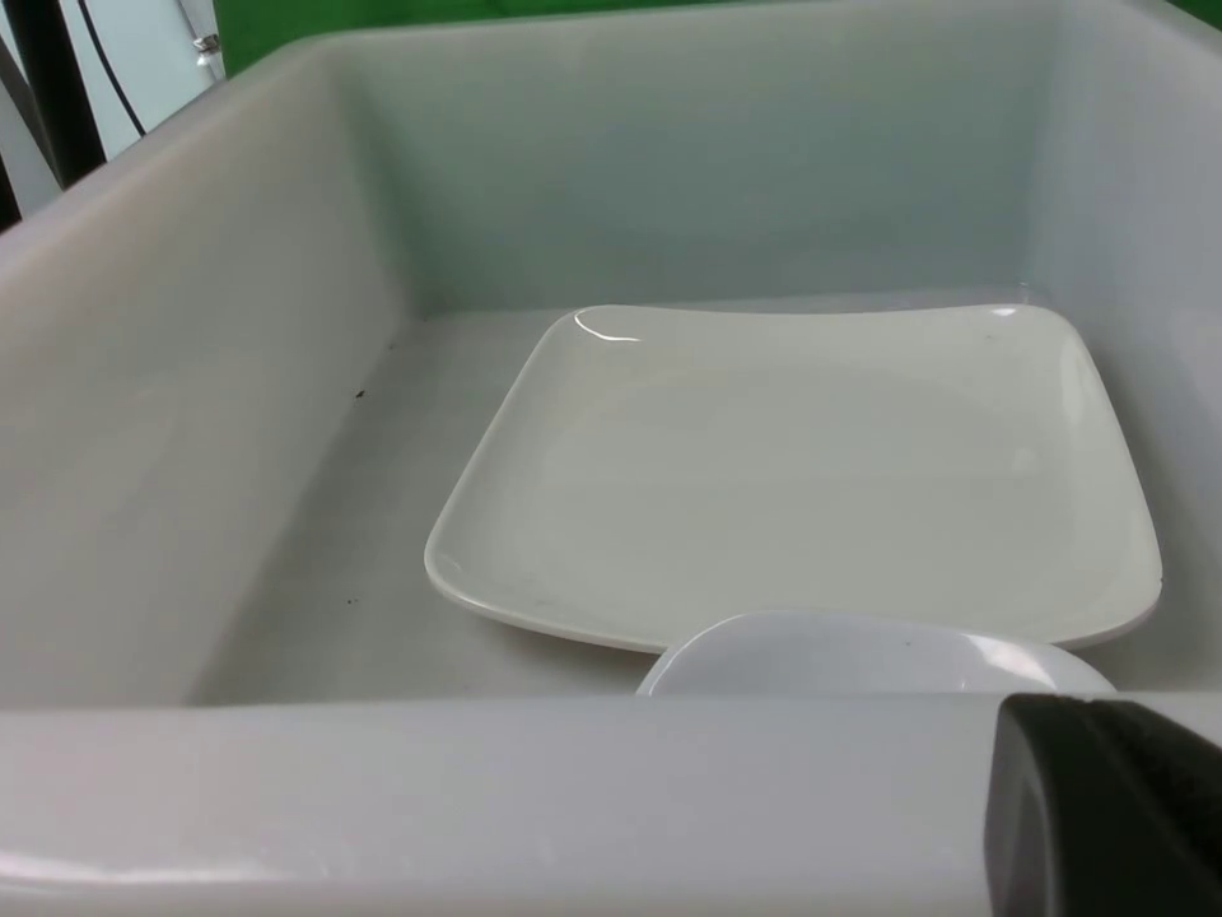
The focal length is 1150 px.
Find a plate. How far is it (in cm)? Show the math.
Position in the image: (864, 462)
Endpoints: (461, 478), (1136, 478)
Apparent size = 1136 - 461 = 675 px
Actual size ≈ 25.4 cm
Depth = focal length × actual size / apparent size = 1150 × 25.4 / 675 = 43.3 cm
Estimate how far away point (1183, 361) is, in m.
0.422
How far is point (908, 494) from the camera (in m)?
0.440
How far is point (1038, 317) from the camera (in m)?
0.508
